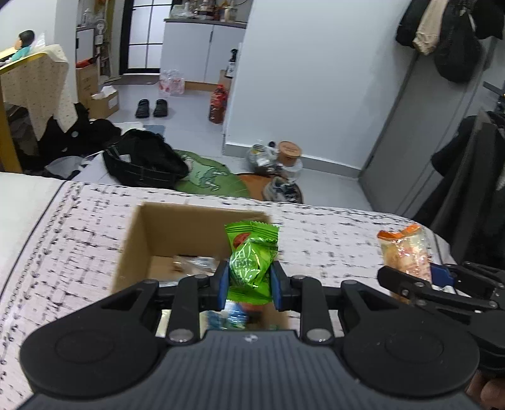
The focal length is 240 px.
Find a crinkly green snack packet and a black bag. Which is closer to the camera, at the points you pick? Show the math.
Crinkly green snack packet: pixel (251, 262), depth: about 14.0 cm
Black bag: pixel (145, 161), depth: about 90.2 cm
Compare the depths: 14.0 < 90.2
Closer to the camera: crinkly green snack packet
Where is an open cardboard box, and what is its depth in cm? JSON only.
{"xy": [136, 240], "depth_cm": 23.3}
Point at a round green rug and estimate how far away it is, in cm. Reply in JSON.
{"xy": [211, 177], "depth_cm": 117.8}
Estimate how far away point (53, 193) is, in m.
0.33
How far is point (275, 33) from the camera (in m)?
0.90
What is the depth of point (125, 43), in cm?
200.8
